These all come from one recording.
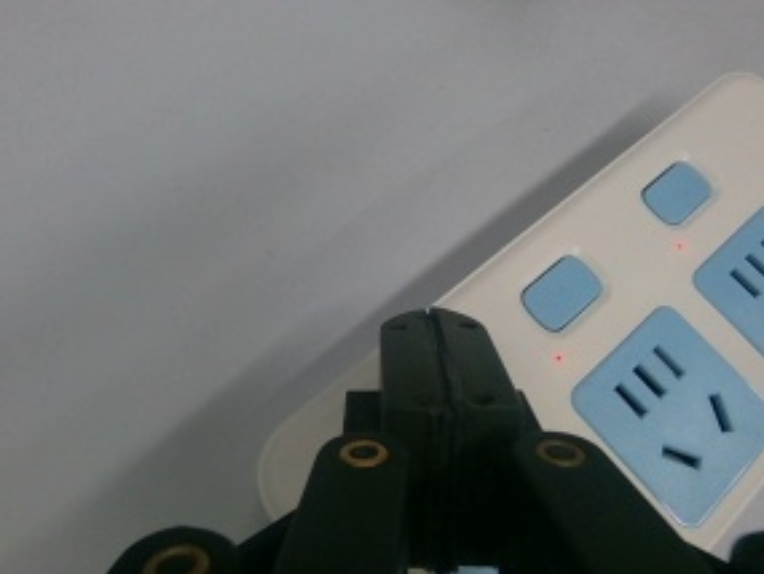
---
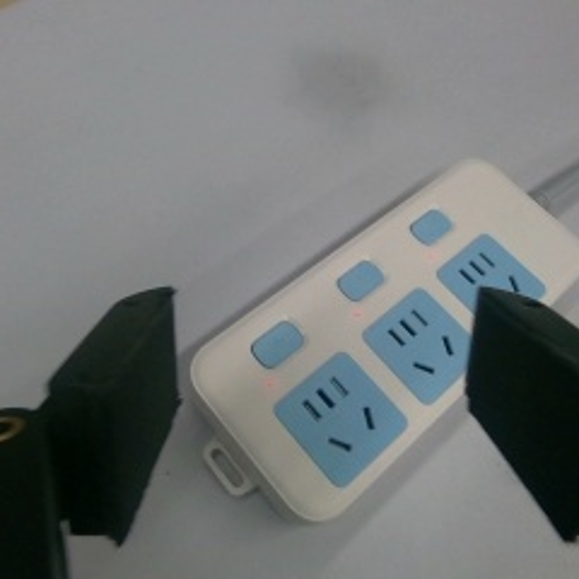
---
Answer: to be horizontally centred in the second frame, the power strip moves left.
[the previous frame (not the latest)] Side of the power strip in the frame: right.
